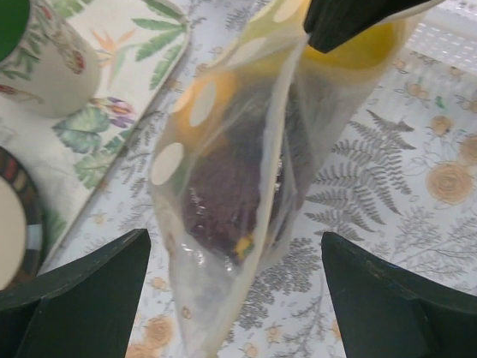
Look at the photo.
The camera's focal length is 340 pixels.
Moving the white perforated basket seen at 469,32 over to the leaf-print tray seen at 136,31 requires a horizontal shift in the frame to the left.
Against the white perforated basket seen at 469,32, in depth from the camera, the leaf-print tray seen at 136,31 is farther.
